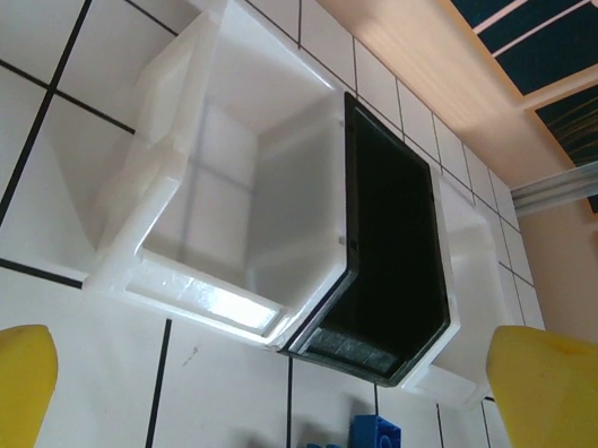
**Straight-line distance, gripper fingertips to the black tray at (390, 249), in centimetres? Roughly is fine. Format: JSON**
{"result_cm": 30}

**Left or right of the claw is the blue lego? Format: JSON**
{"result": "right"}

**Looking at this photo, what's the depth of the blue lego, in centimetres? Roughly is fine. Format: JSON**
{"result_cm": 31}

